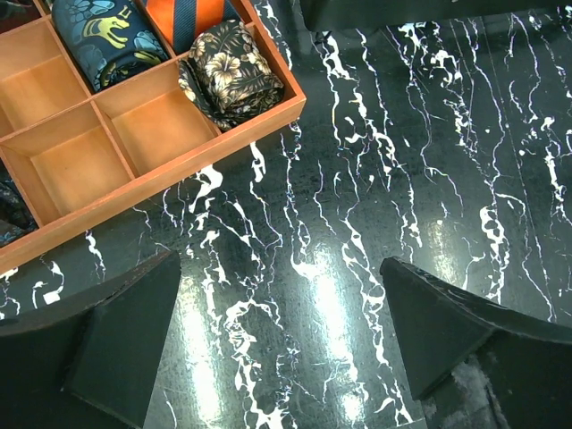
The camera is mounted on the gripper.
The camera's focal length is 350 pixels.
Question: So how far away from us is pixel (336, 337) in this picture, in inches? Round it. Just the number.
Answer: 14

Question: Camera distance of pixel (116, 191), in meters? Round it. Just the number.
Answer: 0.30

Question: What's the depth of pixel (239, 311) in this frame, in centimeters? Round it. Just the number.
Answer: 35

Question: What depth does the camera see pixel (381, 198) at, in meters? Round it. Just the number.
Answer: 0.38

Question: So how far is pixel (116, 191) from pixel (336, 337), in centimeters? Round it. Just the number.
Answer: 25

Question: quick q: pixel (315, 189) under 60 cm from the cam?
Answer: Yes.

